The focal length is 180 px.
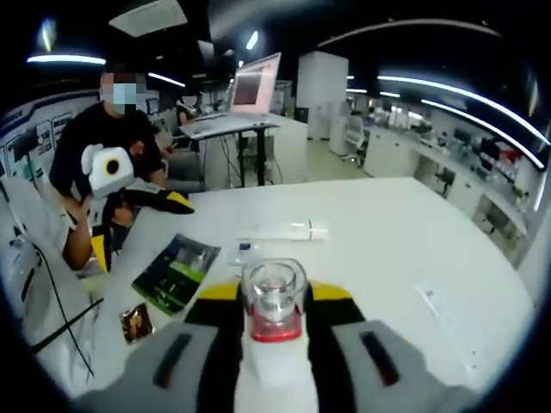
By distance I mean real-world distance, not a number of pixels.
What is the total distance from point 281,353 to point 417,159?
2.883 m

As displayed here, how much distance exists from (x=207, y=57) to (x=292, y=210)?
4.377ft

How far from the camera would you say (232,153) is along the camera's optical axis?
1.798 metres

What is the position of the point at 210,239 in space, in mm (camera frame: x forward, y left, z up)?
(351, 132, -71)

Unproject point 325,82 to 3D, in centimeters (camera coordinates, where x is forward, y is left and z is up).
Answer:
(366.1, -128.8, 309.6)

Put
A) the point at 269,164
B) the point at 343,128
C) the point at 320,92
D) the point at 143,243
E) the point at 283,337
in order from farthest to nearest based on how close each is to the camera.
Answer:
the point at 320,92 > the point at 343,128 > the point at 269,164 > the point at 143,243 > the point at 283,337

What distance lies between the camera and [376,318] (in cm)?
20.7

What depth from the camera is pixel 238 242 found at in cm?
35.0

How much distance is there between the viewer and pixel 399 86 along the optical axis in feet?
10.223

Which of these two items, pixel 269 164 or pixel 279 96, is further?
pixel 279 96

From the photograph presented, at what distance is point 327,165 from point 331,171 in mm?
265

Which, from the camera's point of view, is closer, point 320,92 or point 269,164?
point 269,164

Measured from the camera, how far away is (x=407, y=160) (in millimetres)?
1964

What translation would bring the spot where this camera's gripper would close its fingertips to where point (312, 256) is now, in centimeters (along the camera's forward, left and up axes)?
(19.7, -6.0, -4.2)

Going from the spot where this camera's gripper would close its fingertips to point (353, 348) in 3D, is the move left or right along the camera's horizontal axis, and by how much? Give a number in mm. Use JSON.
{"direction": "right", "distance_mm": 18}

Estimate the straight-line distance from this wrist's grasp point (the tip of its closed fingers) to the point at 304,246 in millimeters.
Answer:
227

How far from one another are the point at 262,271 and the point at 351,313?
0.065 metres

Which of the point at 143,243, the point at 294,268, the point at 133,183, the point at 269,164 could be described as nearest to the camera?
the point at 294,268

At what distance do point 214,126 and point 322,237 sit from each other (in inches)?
18.32

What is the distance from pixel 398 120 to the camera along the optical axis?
355.7 centimetres

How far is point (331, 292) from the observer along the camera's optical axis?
0.313 ft

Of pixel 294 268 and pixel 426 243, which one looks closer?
pixel 294 268

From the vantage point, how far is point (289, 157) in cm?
206.2

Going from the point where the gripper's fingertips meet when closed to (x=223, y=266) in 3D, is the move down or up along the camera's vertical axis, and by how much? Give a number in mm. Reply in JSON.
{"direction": "down", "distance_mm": 53}

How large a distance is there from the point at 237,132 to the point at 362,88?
5.316 m

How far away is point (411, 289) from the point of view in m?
0.240

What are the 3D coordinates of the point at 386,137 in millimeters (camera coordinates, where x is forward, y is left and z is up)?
(2194, -1682, 1015)
